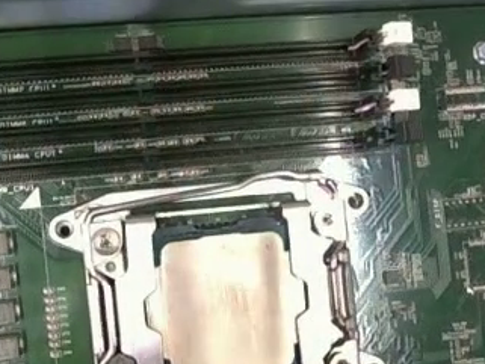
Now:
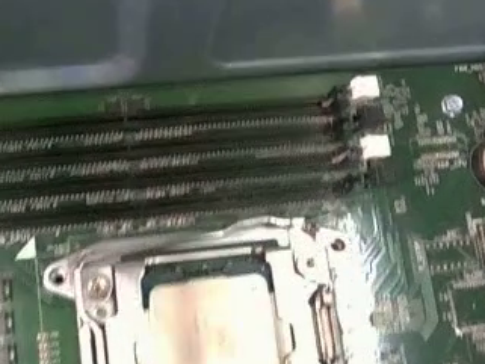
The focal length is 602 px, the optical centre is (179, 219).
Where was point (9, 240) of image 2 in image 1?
[12, 190]
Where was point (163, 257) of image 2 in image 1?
[176, 211]
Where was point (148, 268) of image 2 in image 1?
[160, 221]
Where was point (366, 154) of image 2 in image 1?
[393, 107]
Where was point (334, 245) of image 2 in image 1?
[352, 201]
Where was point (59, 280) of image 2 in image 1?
[66, 232]
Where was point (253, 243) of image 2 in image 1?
[269, 198]
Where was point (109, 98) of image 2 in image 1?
[118, 35]
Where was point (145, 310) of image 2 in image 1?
[157, 266]
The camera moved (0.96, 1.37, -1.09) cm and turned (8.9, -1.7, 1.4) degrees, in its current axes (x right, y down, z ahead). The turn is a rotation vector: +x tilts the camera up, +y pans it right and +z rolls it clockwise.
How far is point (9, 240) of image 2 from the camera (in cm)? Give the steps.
Match in image 1: (12, 190)
Lens distortion: small
Corrected for the turn = (12, 190) rotated by (-8.9, 1.7, -1.4) degrees = (31, 288)
Parallax in y = 288 - 240 = 48 px
Pixels from centre = 288 - 219 = 69 px
Depth = (focal length * move down - pixels from centre * move ahead) / parallax = (602 * 1.37 - 69 * (-1.09)) / 48 = (824.74 - (-75.21)) / 48 = 899.95 / 48 = 18.7 cm
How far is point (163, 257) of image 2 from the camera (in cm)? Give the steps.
Match in image 1: (176, 211)
Lens distortion: small
Corrected for the turn = (176, 211) rotated by (-8.9, 1.7, -1.4) degrees = (195, 305)
Parallax in y = 305 - 257 = 48 px
Pixels from centre = 305 - 219 = 86 px
Depth = (focal length * move down - pixels from centre * move ahead) / parallax = (602 * 1.37 - 86 * (-1.09)) / 48 = (824.74 - (-93.74)) / 48 = 918.48 / 48 = 19.1 cm
